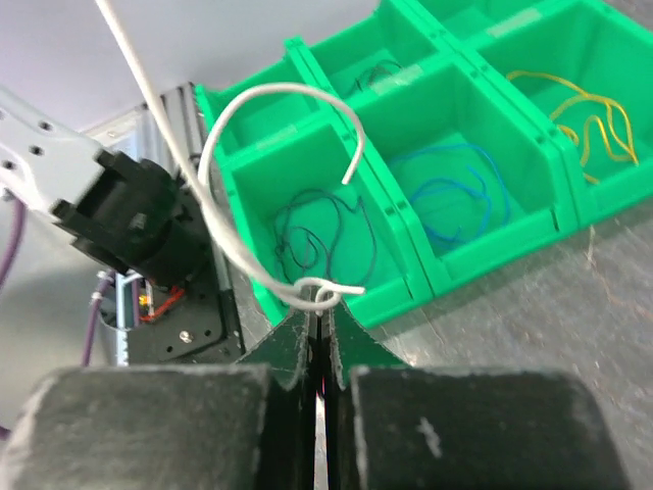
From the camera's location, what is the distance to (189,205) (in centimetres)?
45.3

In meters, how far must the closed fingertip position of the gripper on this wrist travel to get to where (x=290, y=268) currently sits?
0.235

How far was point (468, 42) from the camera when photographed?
35.8 centimetres

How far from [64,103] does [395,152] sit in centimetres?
47.4

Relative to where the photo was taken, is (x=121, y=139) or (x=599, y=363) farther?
(x=121, y=139)

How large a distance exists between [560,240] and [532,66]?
186 mm

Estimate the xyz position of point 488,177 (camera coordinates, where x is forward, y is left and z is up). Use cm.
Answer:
(37.0, -15.2, 6.4)

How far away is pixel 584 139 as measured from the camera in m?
0.360

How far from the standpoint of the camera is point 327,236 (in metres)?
0.389

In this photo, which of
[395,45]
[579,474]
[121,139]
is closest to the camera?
[579,474]

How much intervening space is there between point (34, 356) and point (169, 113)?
35.0 cm

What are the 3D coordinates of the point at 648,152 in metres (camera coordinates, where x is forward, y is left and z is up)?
(0.338, -0.278, 0.080)

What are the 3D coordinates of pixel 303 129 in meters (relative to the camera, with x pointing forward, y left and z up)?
(0.361, 0.019, 0.105)

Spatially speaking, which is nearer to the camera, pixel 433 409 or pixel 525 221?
pixel 433 409

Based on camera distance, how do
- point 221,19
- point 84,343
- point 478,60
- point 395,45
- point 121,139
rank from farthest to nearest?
point 121,139 > point 221,19 > point 395,45 > point 84,343 > point 478,60

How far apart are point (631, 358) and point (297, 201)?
1.003 ft

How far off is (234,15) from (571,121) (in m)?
0.430

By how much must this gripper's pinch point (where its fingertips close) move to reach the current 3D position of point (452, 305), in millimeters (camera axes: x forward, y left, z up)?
(178, -107, -31)

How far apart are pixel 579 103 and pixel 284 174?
0.292m

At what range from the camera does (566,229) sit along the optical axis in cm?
29.7

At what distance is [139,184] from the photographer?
11.83 inches

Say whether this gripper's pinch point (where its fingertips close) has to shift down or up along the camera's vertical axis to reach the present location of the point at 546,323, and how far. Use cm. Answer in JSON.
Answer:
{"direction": "down", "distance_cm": 4.1}

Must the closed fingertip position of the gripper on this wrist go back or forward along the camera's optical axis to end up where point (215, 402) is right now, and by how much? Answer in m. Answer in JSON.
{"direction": "back", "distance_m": 0.113}

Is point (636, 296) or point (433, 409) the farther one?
point (636, 296)

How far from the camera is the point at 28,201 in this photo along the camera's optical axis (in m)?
0.267

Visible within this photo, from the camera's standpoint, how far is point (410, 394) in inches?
1.43

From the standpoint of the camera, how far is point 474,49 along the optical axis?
13.68 inches
